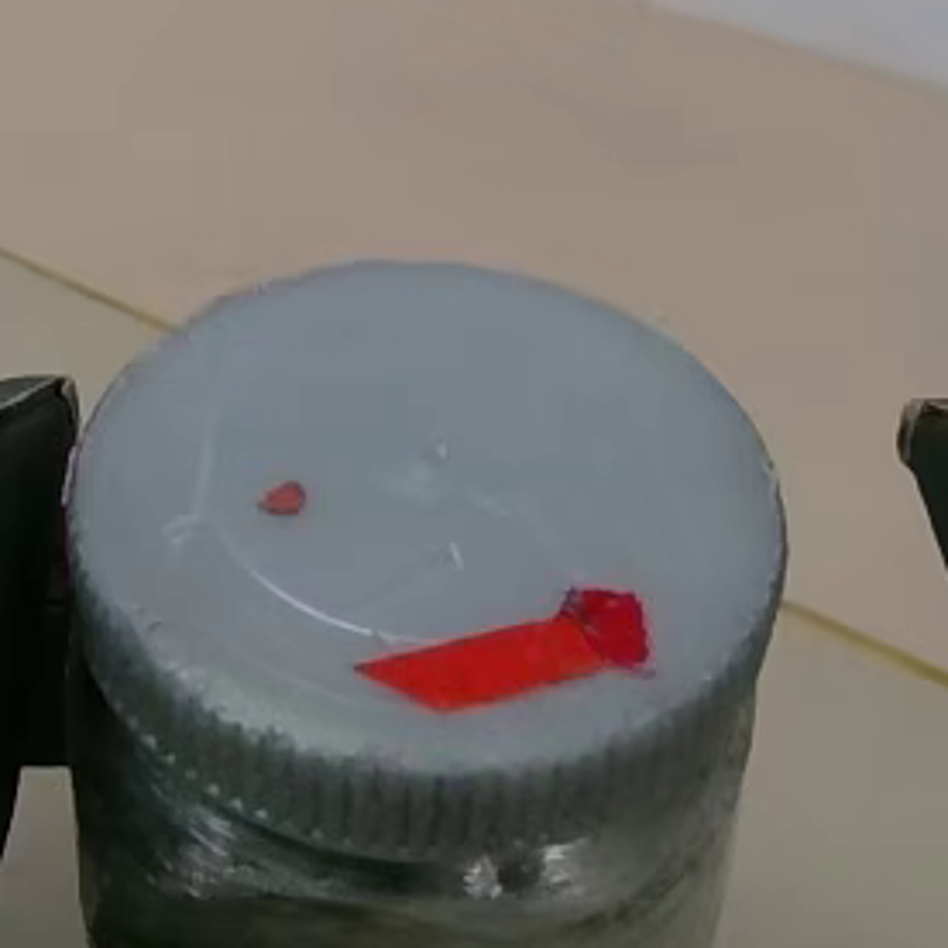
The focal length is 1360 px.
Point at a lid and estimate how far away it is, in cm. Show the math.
Pixel: (427, 537)
Endpoints: (73, 561), (777, 561)
Apparent span = 777 - 73 = 704 px
Actual span ~ 4.1 cm
Distance from the camera = focal length * actual span / apparent span = 1360 * 4.1 / 704 = 7.9 cm
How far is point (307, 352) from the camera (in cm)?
9.3
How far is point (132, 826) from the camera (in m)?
0.077
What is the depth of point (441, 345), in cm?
9.4
